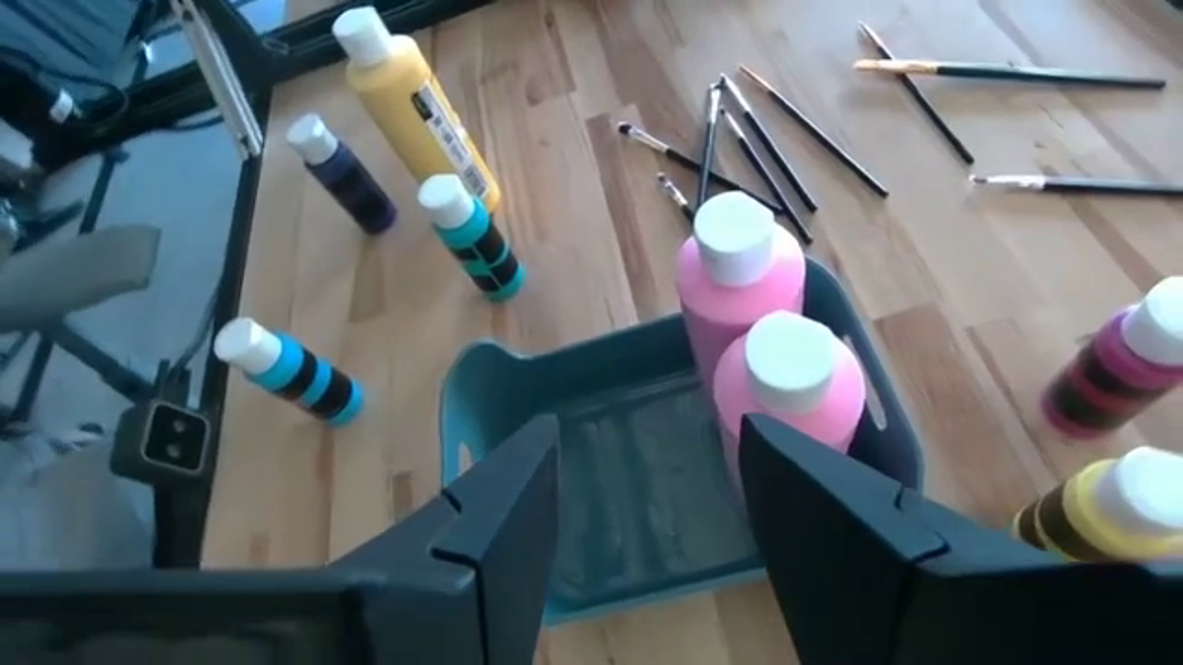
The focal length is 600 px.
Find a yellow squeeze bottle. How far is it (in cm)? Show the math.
Position in the image: (392, 82)
Edges: (383, 133), (444, 97)
Span in the image = sqrt((444 - 383)**2 + (133 - 97)**2) = 71 px
Physical span ~ 4.5 cm
Distance = focal length * physical span / span in the image = 600 * 4.5 / 71 = 38.0 cm
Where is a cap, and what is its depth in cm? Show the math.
Position in the image: (248, 348)
Edges: (220, 329), (274, 365)
Span in the image = sqrt((274 - 220)**2 + (365 - 329)**2) = 65 px
Physical span ~ 3.5 cm
Distance = focal length * physical span / span in the image = 600 * 3.5 / 65 = 32.3 cm
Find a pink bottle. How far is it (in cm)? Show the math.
Position in the image: (790, 370)
Edges: (719, 416), (859, 363)
Span in the image = sqrt((859 - 719)**2 + (416 - 363)**2) = 150 px
Physical span ~ 4.8 cm
Distance = focal length * physical span / span in the image = 600 * 4.8 / 150 = 19.2 cm
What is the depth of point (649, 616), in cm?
30.6
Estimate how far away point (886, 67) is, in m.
0.43
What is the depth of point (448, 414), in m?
0.30
